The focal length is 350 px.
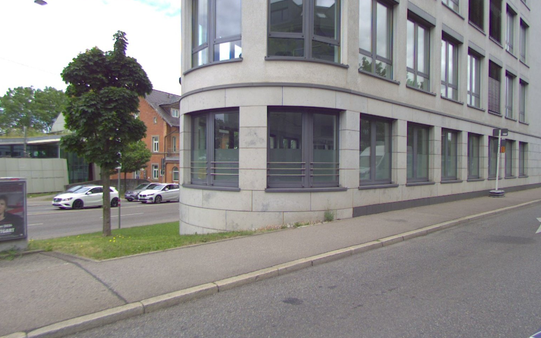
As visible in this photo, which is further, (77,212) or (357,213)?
(77,212)

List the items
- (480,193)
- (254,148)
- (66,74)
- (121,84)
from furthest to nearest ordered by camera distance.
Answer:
(480,193) → (121,84) → (66,74) → (254,148)

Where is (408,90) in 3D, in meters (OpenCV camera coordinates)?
(4.44, -2.45, 11.45)

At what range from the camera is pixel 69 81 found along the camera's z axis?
36.5 feet

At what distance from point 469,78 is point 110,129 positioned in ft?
46.5

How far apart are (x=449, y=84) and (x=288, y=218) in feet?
31.6

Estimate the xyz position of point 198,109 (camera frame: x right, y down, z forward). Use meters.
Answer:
(-1.97, -1.57, 9.54)

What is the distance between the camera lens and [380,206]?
1030 centimetres

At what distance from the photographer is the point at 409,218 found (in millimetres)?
9155

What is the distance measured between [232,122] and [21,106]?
63.2 metres

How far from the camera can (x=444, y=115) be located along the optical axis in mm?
13324

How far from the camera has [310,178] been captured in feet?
29.3

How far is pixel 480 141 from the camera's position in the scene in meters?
16.7

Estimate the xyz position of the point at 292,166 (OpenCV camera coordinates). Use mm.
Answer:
(547, -69, 8888)

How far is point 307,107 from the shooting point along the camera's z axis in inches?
348

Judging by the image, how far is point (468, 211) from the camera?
1073cm

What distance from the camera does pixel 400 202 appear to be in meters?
11.1

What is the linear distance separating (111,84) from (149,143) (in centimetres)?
3282

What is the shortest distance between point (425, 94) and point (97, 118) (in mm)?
10883

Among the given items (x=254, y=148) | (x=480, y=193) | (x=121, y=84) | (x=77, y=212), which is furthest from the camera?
(x=77, y=212)

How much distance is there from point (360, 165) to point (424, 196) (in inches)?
142

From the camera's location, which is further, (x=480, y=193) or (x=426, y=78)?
(x=480, y=193)

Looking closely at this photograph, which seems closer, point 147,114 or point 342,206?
point 342,206
